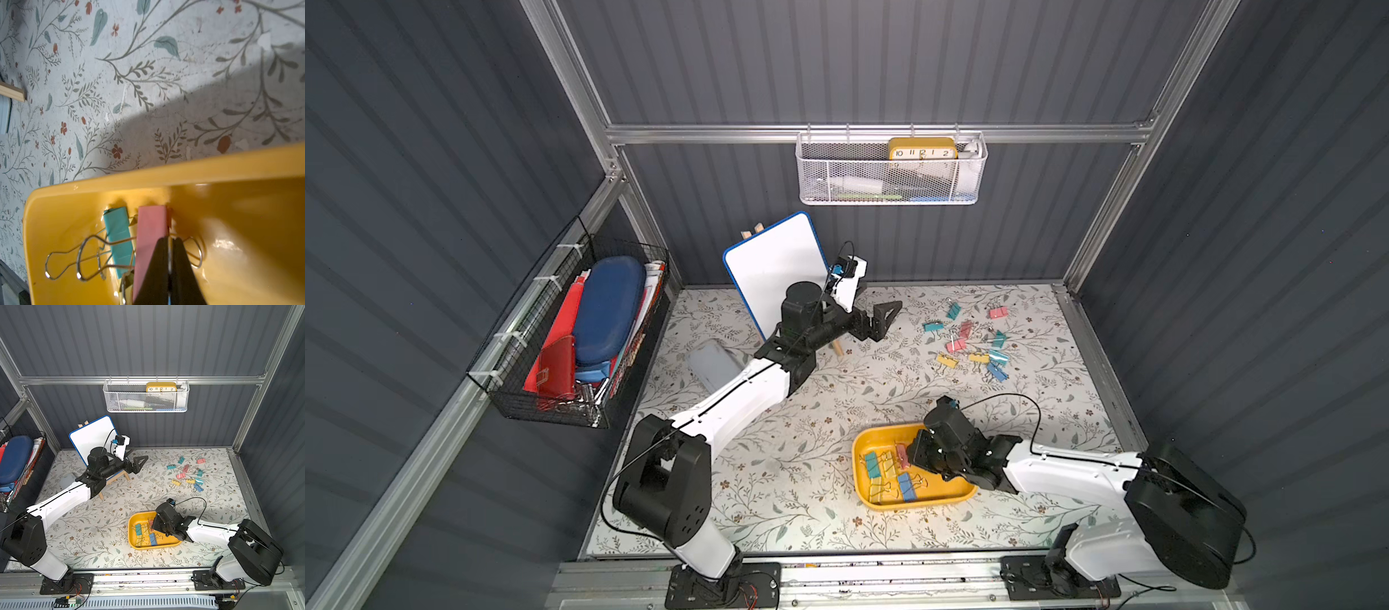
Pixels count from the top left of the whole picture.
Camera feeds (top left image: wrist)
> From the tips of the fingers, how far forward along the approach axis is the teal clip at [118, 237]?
roughly 3.6 cm
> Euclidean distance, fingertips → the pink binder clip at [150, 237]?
roughly 1.5 cm
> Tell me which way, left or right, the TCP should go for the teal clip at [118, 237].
left
